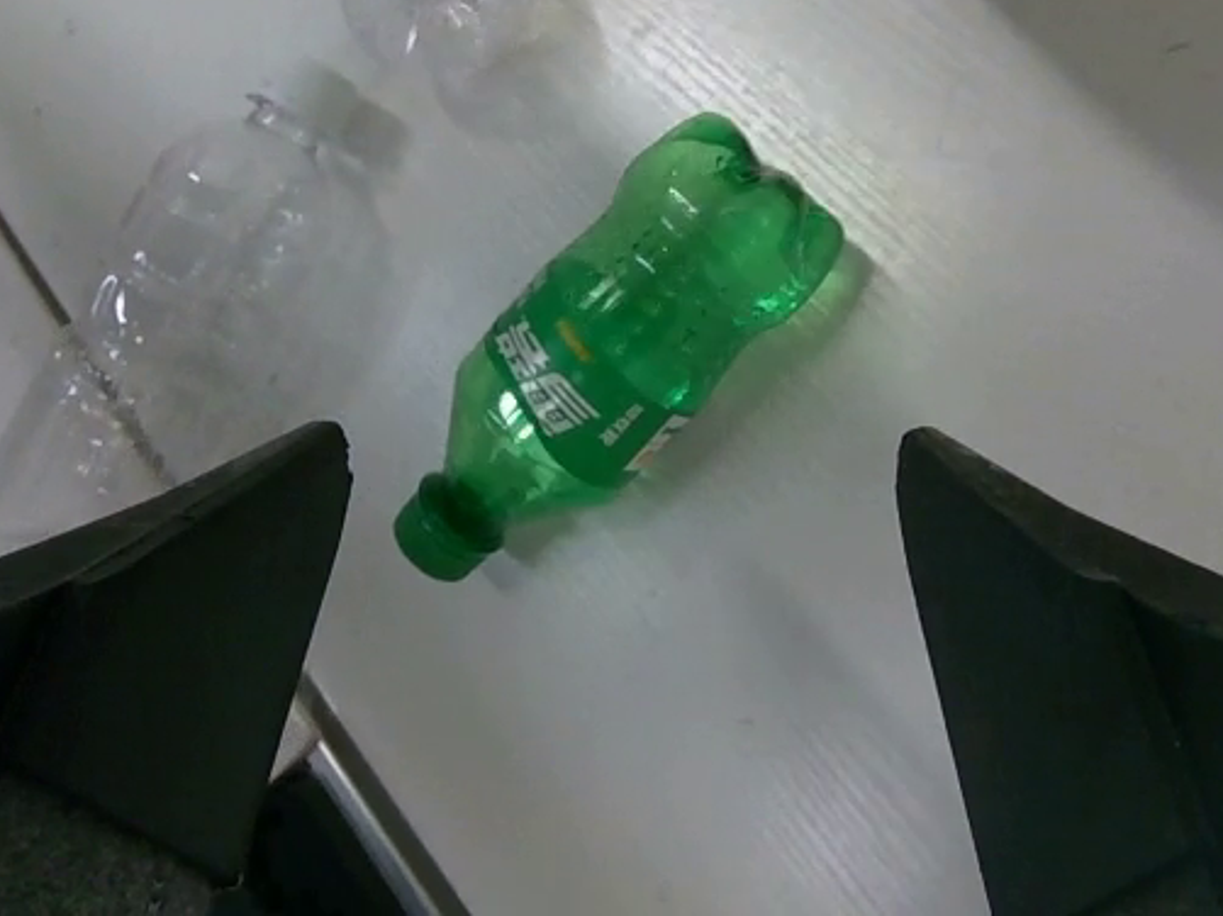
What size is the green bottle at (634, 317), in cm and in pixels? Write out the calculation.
Physical size ≈ 15.6 cm
Endpoints: (405, 554), (775, 173)
Size in pixels = √((775 - 405)² + (554 - 173)²) = 531 px
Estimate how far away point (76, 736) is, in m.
0.080
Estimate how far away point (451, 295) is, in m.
0.337
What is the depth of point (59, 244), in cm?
41.0
